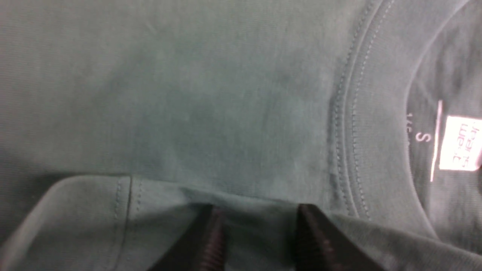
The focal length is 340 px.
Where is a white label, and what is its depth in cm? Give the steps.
Location: (459, 143)
Edges: (459, 170), (463, 116)
Span in the image = sqrt((463 - 459)**2 + (170 - 116)**2) = 54 px
Actual span ~ 2.0 cm
Distance = focal length * actual span / span in the image = 340 * 2.0 / 54 = 12.6 cm
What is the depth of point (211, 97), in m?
0.12
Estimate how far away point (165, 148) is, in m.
0.12
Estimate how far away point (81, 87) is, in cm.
12.2
